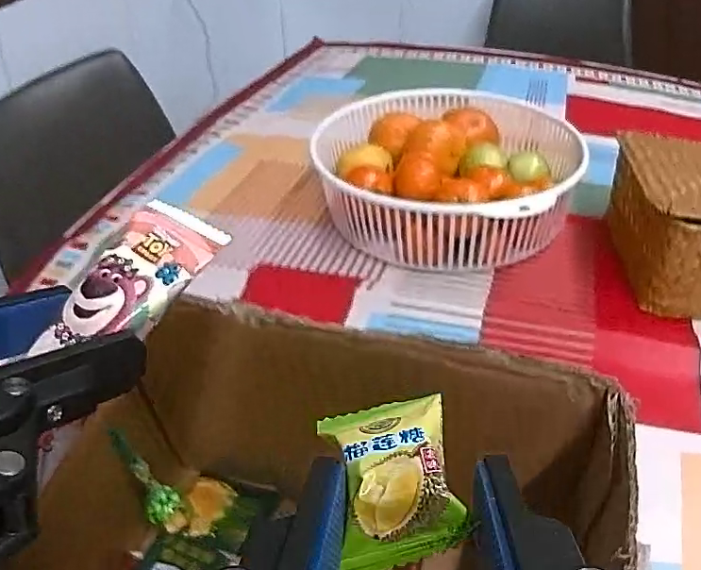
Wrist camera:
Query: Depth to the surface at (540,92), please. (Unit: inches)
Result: around 32.0 inches
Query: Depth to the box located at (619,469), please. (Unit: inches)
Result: around 6.5 inches
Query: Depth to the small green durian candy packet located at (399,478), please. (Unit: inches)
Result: around 4.3 inches
